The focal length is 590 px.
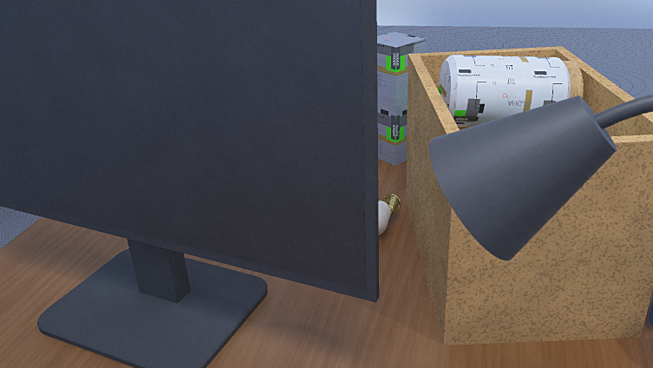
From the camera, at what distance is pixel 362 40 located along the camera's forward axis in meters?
0.420

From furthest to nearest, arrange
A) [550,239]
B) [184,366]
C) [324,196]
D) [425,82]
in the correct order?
[425,82], [184,366], [550,239], [324,196]

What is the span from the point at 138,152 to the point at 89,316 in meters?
0.214

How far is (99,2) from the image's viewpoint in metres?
0.507

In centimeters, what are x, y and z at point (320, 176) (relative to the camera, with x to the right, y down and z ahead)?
(-0.5, -0.6, 49.0)

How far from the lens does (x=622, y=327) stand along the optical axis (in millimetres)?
597

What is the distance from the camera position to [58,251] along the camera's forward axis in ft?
2.606

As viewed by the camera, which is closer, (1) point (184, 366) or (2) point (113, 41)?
(2) point (113, 41)

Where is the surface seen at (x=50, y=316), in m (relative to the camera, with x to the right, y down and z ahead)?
(-0.309, 0.148, 0.660)

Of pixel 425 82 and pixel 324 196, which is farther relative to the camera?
pixel 425 82

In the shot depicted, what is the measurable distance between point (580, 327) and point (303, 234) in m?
0.302

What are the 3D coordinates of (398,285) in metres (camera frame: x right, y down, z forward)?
(0.085, 0.120, 0.695)

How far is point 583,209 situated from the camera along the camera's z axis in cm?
53.2

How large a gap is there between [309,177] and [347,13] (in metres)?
0.144

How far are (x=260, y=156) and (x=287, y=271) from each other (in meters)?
0.119

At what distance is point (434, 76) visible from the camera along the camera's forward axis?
769 mm

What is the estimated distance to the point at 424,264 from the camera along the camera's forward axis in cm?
71.3

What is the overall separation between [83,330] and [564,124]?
1.749ft

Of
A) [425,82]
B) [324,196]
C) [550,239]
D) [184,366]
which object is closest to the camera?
[324,196]

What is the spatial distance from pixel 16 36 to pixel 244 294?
359 mm

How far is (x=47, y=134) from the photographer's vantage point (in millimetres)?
618

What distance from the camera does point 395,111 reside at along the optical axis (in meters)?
0.926
